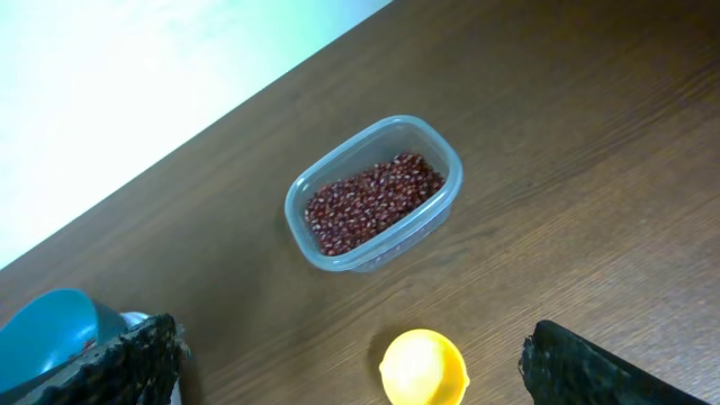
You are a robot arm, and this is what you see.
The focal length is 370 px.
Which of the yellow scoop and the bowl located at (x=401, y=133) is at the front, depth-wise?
yellow scoop
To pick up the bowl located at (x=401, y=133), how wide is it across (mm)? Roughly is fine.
161
